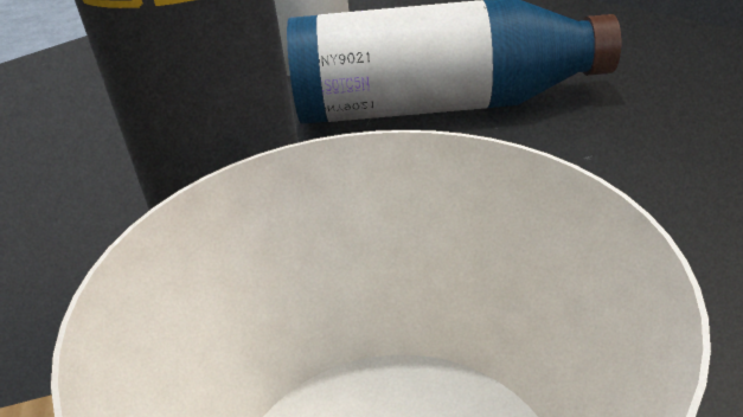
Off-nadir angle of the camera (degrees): 55
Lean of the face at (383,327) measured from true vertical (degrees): 14
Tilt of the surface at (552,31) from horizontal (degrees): 47
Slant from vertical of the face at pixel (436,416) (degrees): 90
